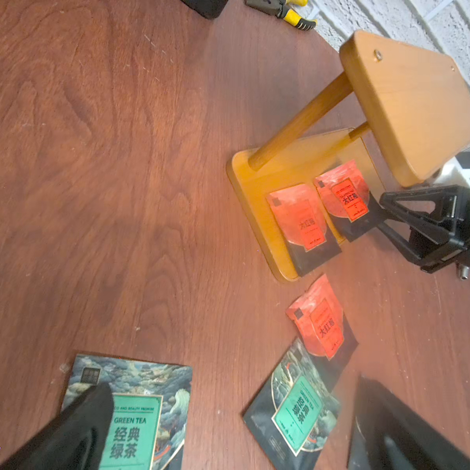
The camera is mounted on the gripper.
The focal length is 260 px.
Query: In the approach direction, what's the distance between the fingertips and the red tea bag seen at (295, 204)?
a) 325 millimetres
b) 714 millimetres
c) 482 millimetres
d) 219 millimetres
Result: d
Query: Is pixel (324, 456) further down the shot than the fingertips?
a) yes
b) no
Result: a
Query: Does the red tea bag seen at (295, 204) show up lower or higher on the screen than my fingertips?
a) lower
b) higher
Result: b
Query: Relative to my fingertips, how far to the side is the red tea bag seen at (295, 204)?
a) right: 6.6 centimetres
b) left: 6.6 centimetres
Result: a
